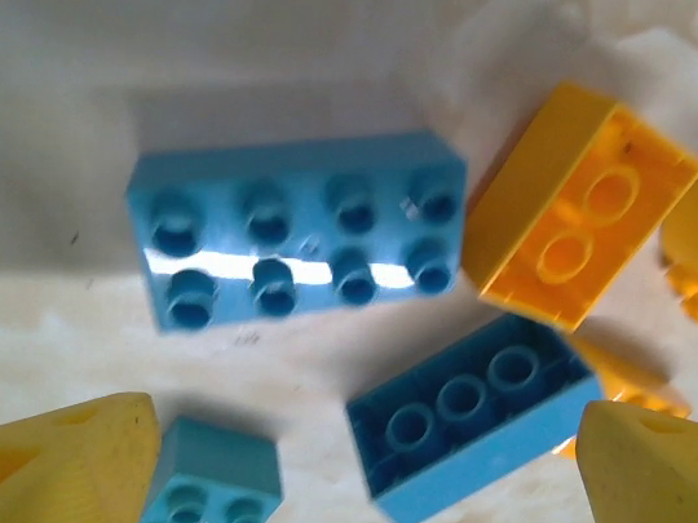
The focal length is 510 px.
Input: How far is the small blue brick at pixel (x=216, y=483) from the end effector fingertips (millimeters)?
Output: 57 millimeters
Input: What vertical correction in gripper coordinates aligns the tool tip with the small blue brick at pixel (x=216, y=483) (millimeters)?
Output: down 39 millimeters
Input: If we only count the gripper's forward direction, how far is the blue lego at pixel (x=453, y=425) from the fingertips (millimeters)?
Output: 28 millimeters
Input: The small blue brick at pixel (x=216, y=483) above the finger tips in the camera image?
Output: no
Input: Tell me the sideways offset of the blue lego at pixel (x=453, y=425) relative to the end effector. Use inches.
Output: right 0.9 inches
